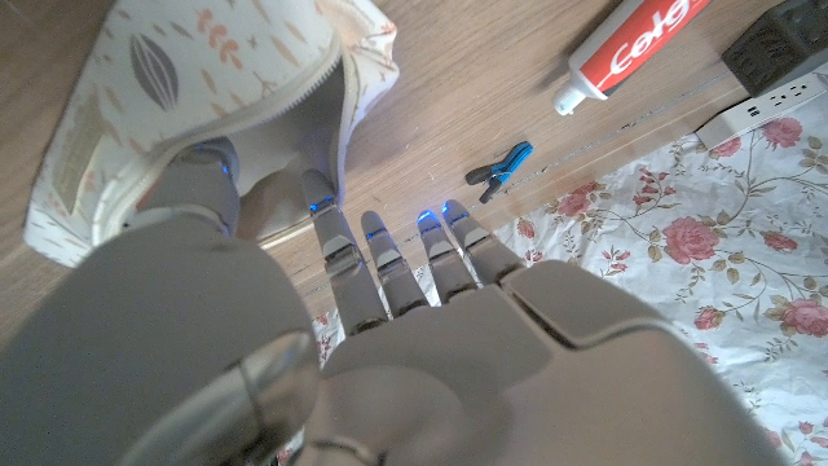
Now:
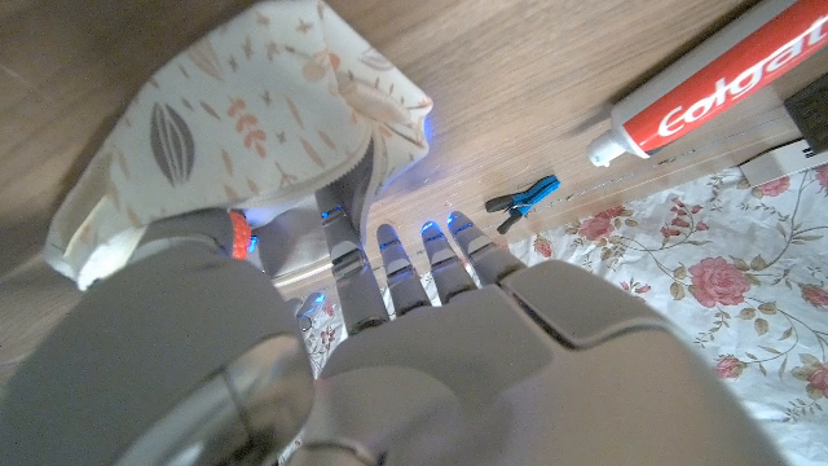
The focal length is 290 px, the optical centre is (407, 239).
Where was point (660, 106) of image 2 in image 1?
[610, 45]
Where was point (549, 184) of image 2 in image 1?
[523, 149]
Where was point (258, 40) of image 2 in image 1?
out of view
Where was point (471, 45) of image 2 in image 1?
out of view
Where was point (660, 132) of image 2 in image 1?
[613, 71]
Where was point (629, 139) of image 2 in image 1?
[588, 82]
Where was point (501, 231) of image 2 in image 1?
[483, 200]
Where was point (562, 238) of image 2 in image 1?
[543, 218]
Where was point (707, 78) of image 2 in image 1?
[646, 12]
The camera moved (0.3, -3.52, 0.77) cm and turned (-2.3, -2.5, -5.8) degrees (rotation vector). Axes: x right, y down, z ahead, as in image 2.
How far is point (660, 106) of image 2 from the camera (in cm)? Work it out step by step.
Match in image 1: (610, 45)
Lens distortion: small, but non-square pixels can throw off triangulation
Estimated depth ≈ 15.9 cm
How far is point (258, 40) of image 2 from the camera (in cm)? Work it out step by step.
Match in image 1: out of view, so can't triangulate
Estimated depth ≈ 8.0 cm
